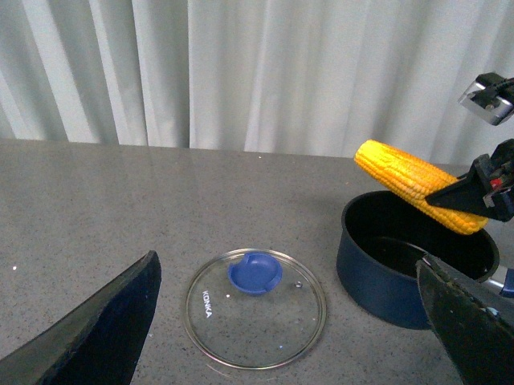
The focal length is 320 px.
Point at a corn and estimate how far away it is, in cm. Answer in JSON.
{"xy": [407, 176], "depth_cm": 36.0}
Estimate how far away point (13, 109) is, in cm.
72.5
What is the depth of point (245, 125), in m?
0.719
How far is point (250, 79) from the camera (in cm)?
65.8
